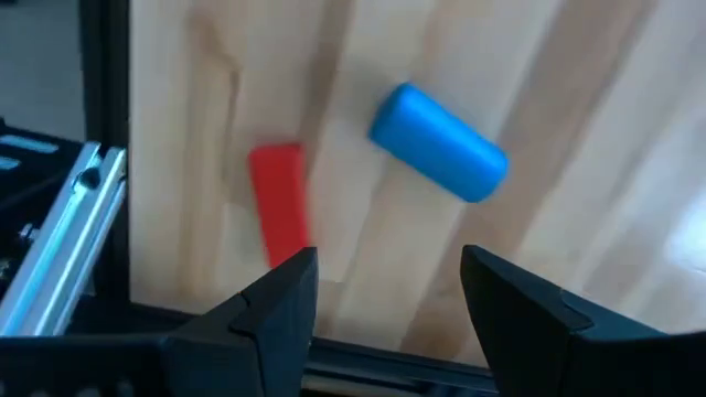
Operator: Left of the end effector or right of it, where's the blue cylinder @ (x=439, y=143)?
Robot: Right.
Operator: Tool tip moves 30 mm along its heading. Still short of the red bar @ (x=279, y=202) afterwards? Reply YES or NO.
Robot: YES.
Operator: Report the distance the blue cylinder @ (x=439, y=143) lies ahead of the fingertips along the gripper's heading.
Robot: 6.8 cm.
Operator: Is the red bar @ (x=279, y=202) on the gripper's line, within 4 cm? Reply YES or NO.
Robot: NO.
